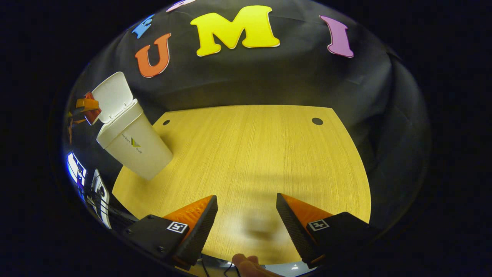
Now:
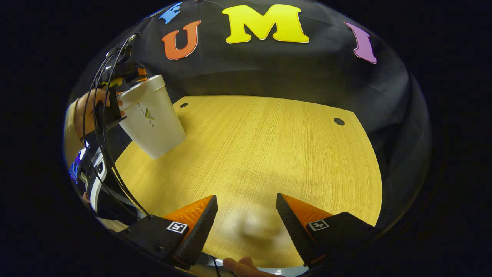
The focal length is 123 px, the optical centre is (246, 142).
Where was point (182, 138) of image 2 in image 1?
[169, 158]
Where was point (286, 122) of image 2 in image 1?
[264, 129]
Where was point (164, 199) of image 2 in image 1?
hidden
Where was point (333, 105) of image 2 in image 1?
[310, 105]
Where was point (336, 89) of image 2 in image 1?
[311, 89]
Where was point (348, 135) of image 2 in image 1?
[326, 134]
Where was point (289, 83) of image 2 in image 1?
[263, 89]
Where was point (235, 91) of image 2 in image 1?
[212, 103]
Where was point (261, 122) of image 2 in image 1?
[240, 133]
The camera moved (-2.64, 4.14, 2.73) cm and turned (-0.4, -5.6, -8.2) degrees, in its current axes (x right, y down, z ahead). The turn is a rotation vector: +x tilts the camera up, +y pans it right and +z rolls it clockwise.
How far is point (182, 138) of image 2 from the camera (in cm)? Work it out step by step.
Match in image 1: (169, 158)
Lens distortion: too large to triangulate
Depth ~ 41.3 cm
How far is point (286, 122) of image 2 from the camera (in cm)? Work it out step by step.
Match in image 1: (264, 129)
Lens distortion: small
With the camera's turn undone = (264, 129) rotated by (0.4, 5.6, 8.2) degrees = (278, 131)
Parallax in y = 131 - 122 = 9 px, too small to triangulate
Depth ~ 44.1 cm
